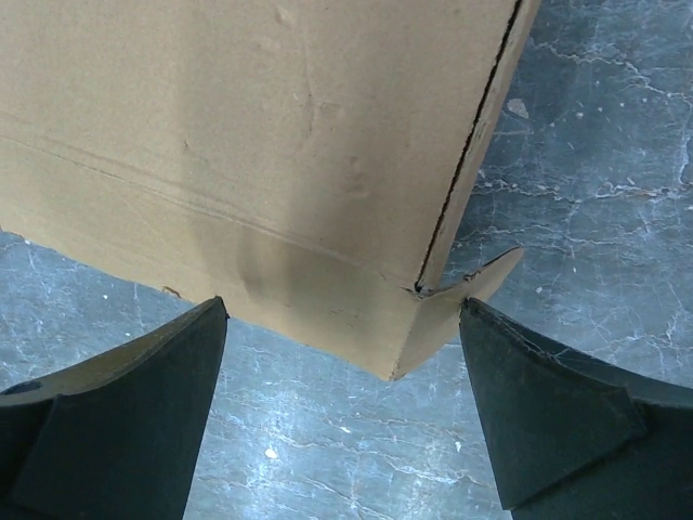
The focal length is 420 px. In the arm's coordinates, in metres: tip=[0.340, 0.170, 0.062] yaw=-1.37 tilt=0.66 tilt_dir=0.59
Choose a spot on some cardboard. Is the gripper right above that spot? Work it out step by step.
Cardboard: at (271, 156)
Going straight down, the gripper lands at: (341, 309)
Gap right in the picture ≈ -0.018 m
Gap up in the picture ≈ 0.053 m
Picture right, in the arm's axes = (cos(yaw), sin(yaw)) = (cos(-1.37), sin(-1.37)) = (0.199, -0.980)
Picture up, in the arm's axes = (-sin(yaw), cos(yaw)) = (0.980, 0.199)
Move = gap right × picture right + gap up × picture up = -0.018 × (0.199, -0.980) + 0.053 × (0.980, 0.199) = (0.048, 0.028) m
Goal = tip + move = (0.340, 0.170) + (0.048, 0.028) = (0.388, 0.198) m
Distance to move = √(0.048² + 0.028²) = 0.056 m
Lined up (within 0.02 m)? 0.056 ≥ 0.02, so no
